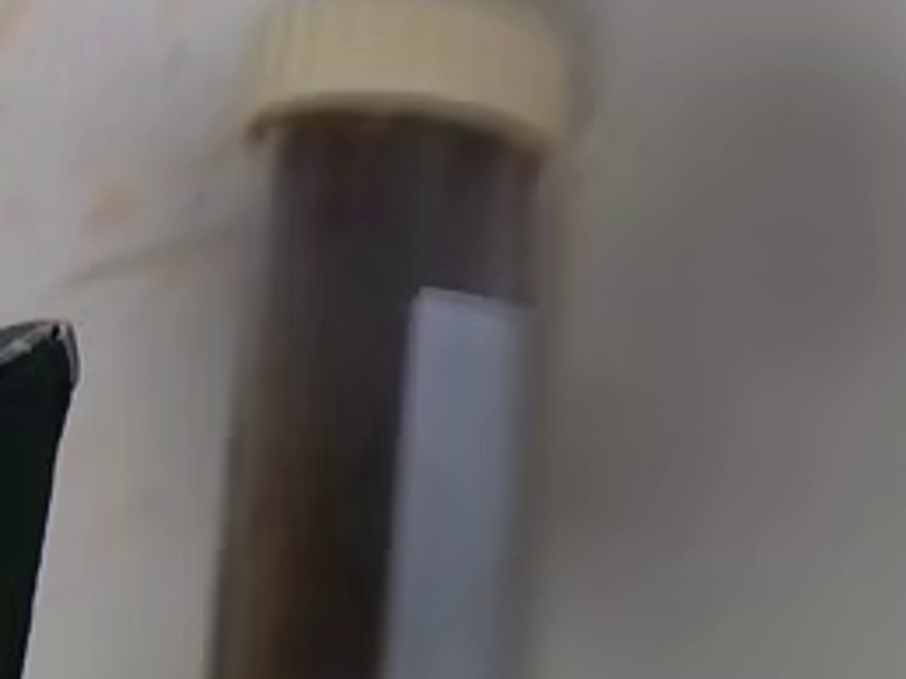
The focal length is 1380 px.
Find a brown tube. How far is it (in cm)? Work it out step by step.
Pixel: (379, 670)
Opposite edges: (226, 536), (523, 558)
Size in pixels = sqrt((523 - 226)^2 + (558 - 536)^2) = 298 px
Physical size: about 3.0 cm
Depth = focal length * physical size / size in pixels = 1380 * 3.0 / 298 = 13.9 cm
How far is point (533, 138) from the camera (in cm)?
14.8
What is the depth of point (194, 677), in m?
0.151
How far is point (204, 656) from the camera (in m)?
0.152
